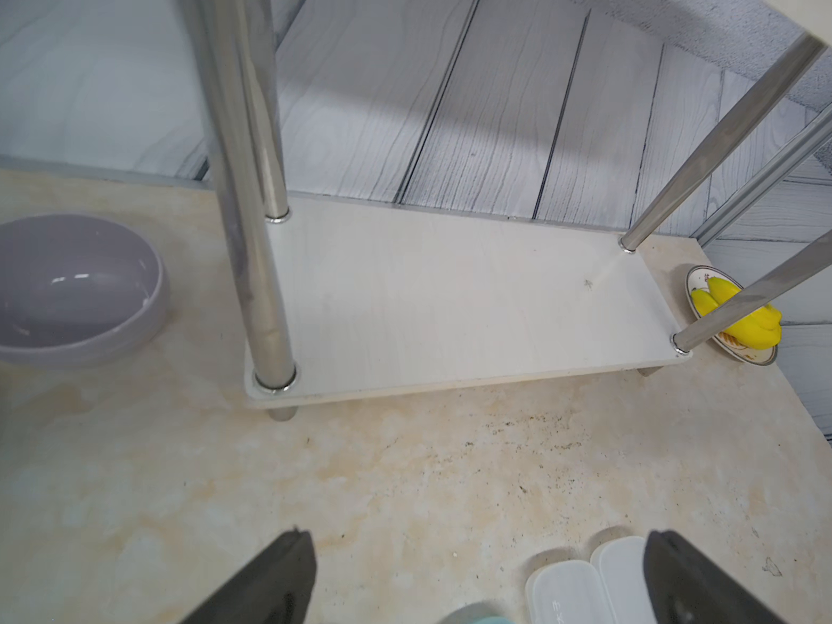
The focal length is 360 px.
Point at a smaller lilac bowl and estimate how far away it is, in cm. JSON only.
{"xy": [56, 285], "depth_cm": 27.3}
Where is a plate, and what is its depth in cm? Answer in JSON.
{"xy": [752, 355], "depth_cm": 60.1}
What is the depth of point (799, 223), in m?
0.64
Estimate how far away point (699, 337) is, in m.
0.43
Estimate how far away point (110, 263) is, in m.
0.28
